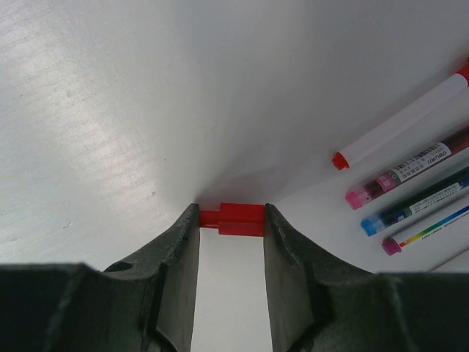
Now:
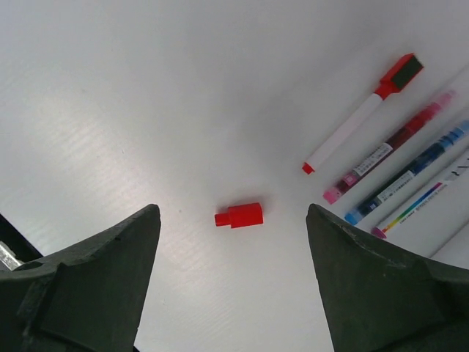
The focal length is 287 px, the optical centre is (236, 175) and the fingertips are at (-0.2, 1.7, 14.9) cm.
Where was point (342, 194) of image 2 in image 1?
[372, 199]
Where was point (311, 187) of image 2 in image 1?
[334, 184]
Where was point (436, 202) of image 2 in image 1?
[464, 221]
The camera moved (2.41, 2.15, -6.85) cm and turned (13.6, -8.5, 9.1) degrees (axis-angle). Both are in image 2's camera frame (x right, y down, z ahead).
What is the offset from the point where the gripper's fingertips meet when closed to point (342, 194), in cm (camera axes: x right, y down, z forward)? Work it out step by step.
Match in image 1: (372, 199)
Lens distortion: small
Without the rotation = (372, 199) rotated by (-13.6, 8.5, -9.1) degrees = (444, 247)
Parallax in x = 444 - 342 = 102 px
Pixels from centre = 444 - 236 = 208 px
Depth = (focal length × move right - pixels from centre × move ahead) / parallax = (287 × 2.41 - 208 × (-6.85)) / 102 = (691.67 - (-1424.8)) / 102 = 2116.47 / 102 = 20.7 cm
Right of the camera = (x - centre x) × depth / focal length = (342 - 236) × 20.7 / 287 = 7.6 cm
Down from the camera = (y - centre y) × depth / focal length = (194 - 175) × 20.7 / 287 = 1.4 cm
From the fingertips = (right, down, depth) - fingertips = (7.6, 1.4, 20.7) - (-0.2, 1.7, 14.9) = (7.8, -0.3, 5.8) cm
Would the fingertips close on that exact spot? no
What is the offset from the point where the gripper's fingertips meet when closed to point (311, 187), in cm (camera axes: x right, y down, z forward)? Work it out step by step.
Match in image 1: (334, 184)
Lens distortion: small
Without the rotation = (334, 184) rotated by (-13.6, 8.5, -9.1) degrees = (394, 236)
Parallax in x = 394 - 311 = 83 px
Pixels from centre = 394 - 236 = 158 px
Depth = (focal length × move right - pixels from centre × move ahead) / parallax = (287 × 2.41 - 158 × (-6.85)) / 83 = (691.67 - (-1082.3)) / 83 = 1773.97 / 83 = 21.4 cm
Right of the camera = (x - centre x) × depth / focal length = (311 - 236) × 21.4 / 287 = 5.6 cm
Down from the camera = (y - centre y) × depth / focal length = (187 - 175) × 21.4 / 287 = 0.9 cm
From the fingertips = (right, down, depth) - fingertips = (5.6, 0.9, 21.4) - (-0.2, 1.7, 14.9) = (5.8, -0.8, 6.5) cm
Would the fingertips close on that exact spot? no
